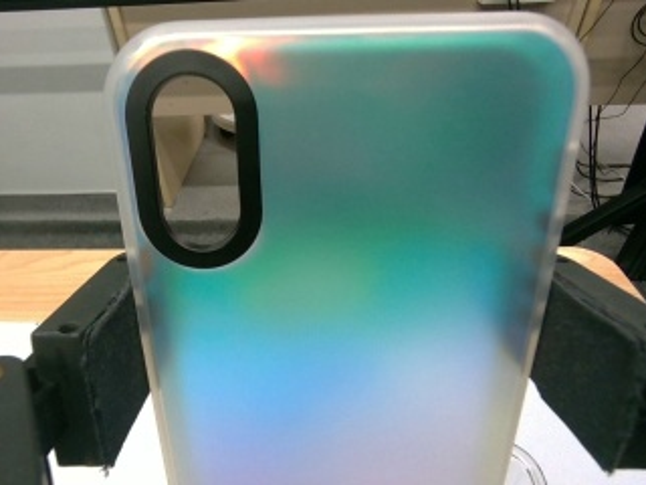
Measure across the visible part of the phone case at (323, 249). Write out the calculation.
True span ≈ 6.8 cm
Endpoints: (126, 249), (556, 249)
Apparent span = 556 − 126 = 430 px
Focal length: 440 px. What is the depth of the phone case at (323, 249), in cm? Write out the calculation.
Distance from the camera = focal length × true span ÷ apparent span = 440 × 6.8 ÷ 430 = 7.0 cm
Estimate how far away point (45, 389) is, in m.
0.061
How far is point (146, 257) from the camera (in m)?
0.068
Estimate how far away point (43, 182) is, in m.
1.430
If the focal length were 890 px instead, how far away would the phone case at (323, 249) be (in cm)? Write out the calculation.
Distance from the camera = focal length × true span ÷ apparent span = 890 × 6.8 ÷ 430 = 14.1 cm
